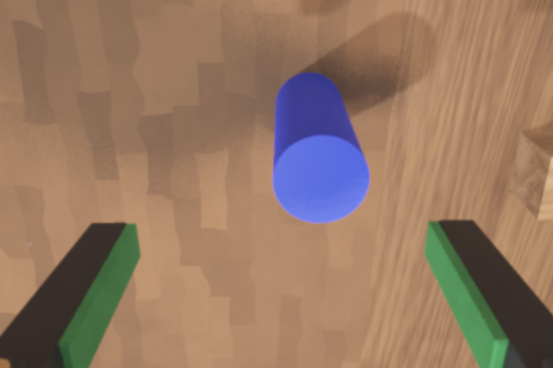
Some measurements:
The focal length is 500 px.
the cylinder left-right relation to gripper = right
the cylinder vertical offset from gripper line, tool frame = 0.2 in up
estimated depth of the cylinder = 6.5 in
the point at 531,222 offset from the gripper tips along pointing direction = 5.4 in
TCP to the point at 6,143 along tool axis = 5.4 in
